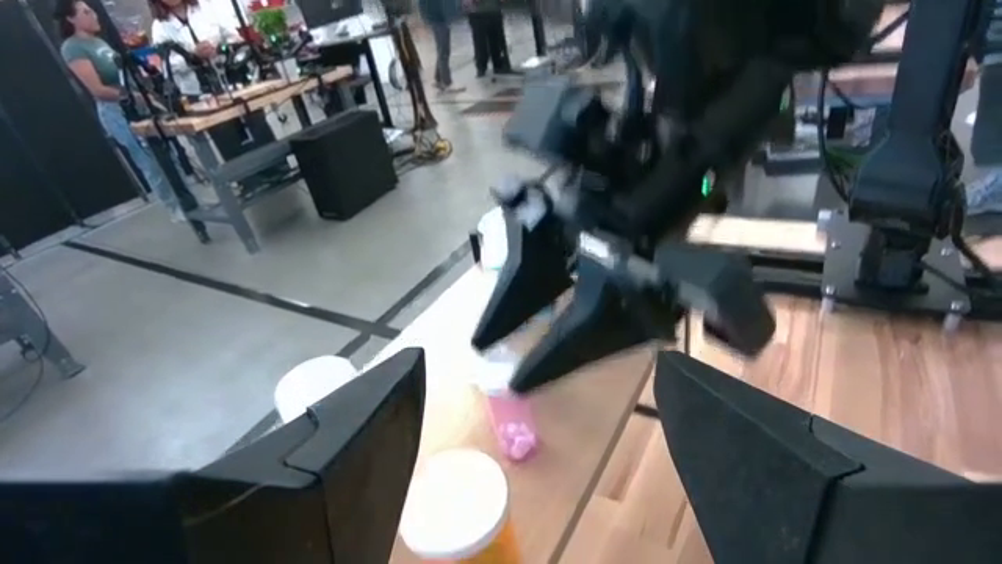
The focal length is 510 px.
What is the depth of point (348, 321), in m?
2.337
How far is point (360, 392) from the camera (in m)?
0.082
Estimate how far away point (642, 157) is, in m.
0.228
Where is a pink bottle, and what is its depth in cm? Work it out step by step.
Location: (512, 423)
Edge pixels: (489, 408), (527, 399)
Size in pixels = √((527 - 489)² + (408 - 399)²) = 39 px
True size ≈ 2.1 cm
Depth = focal length · true size / size in pixels = 510 · 2.1 / 39 = 27.5 cm
